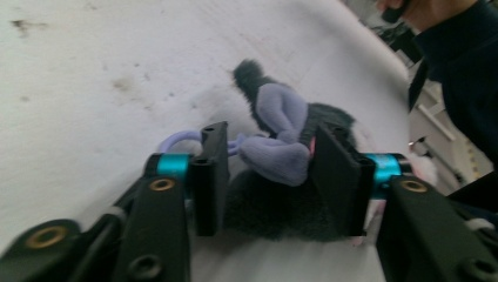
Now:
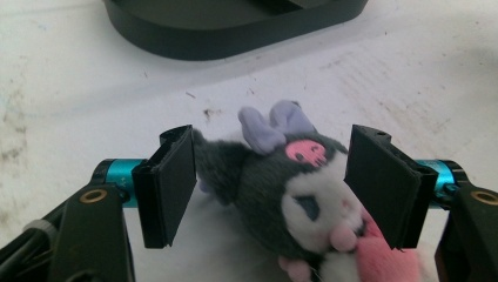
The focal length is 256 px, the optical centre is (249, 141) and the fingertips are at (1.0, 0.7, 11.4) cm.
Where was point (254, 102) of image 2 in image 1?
[98, 20]
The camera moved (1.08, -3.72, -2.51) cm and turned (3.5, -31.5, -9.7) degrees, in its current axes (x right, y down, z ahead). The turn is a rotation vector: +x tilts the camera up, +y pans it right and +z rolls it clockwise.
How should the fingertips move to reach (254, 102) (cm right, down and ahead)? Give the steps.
Same point in image 1: (98, 20)
Lens distortion: small
Without the rotation = (98, 20) rotated by (-3.5, 31.5, 9.7) degrees = (272, 43)
Shift in y = 43 − 102 = -59 px
Pixels from centre = 43 − 141 = -98 px
Depth = (focal length × move down − pixels from centre × move ahead) ÷ shift = (256 × (-3.72) − (-98) × (-2.51)) ÷ (-59) = (-952.32 − 245.98) ÷ (-59) = -1198.3 ÷ (-59) = 20.3 cm
Right of the camera = (x − centre x) × depth ÷ focal length = (254 − 249) × 20.3 ÷ 256 = 0.4 cm
Down from the camera = (y − centre y) × depth ÷ focal length = (102 − 141) × 20.3 ÷ 256 = -3.1 cm
Offset = (right, down, depth) − fingertips = (0.4, -3.1, 20.3) − (1.0, 0.7, 11.4) = (-0.6, -3.8, 8.9) cm
Between the fingers? no
